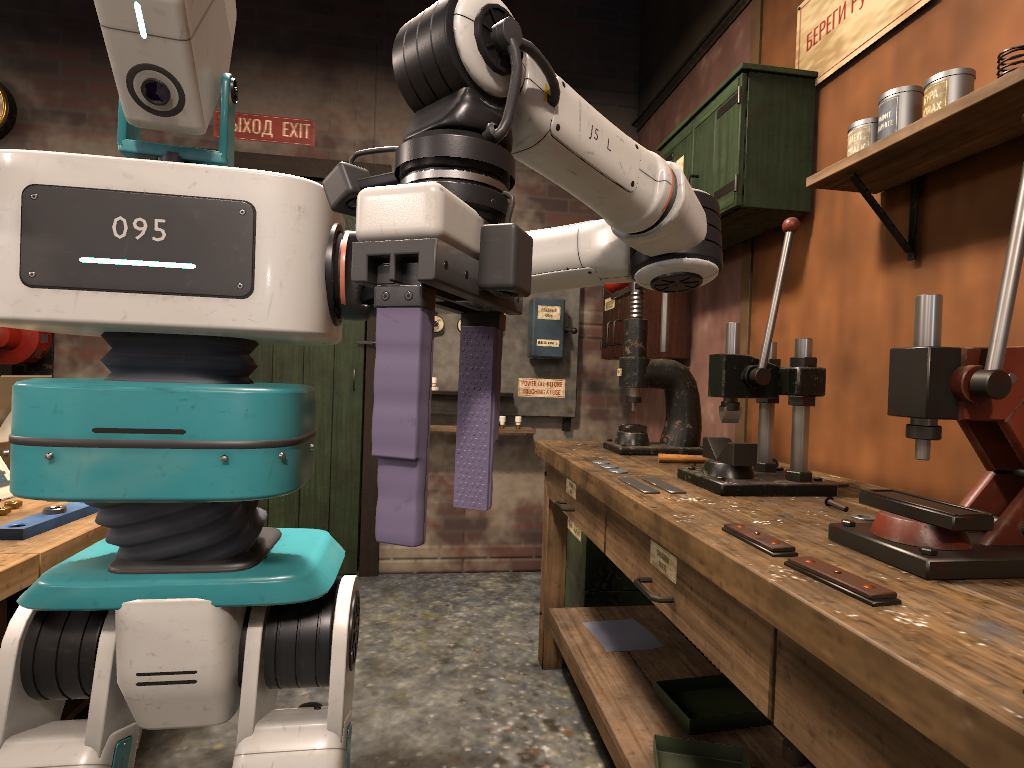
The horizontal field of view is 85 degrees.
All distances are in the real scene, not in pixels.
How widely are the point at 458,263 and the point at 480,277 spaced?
24mm

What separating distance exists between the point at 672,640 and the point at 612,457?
668 mm

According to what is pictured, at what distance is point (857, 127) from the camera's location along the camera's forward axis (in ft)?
4.32

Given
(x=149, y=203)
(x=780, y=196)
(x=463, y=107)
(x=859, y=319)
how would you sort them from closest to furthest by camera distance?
(x=463, y=107) → (x=149, y=203) → (x=859, y=319) → (x=780, y=196)

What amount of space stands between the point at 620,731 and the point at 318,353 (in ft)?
7.48

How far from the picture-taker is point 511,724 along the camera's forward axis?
1.77 m

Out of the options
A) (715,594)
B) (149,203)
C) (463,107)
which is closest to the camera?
(463,107)

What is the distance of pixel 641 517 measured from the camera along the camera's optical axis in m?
1.11

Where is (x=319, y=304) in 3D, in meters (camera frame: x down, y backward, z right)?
(-0.083, -0.591, -0.202)

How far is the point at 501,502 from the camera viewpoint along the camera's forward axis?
3.15 meters

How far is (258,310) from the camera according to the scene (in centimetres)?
55.4

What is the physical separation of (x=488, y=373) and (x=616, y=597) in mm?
2273

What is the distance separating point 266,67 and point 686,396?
2.72 meters

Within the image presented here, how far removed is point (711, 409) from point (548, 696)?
123.9cm

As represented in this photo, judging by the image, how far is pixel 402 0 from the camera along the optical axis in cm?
302.4

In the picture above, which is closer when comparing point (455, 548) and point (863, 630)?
point (863, 630)

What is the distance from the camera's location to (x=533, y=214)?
314.8 centimetres

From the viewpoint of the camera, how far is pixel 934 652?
515 millimetres

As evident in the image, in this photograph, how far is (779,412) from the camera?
1847mm

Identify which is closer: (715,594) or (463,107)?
(463,107)

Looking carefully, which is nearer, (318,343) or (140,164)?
(140,164)

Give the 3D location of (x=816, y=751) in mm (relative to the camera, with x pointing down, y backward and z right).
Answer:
(419, -643, 348)

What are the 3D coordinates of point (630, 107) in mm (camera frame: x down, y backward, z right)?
(-1580, -3222, 677)
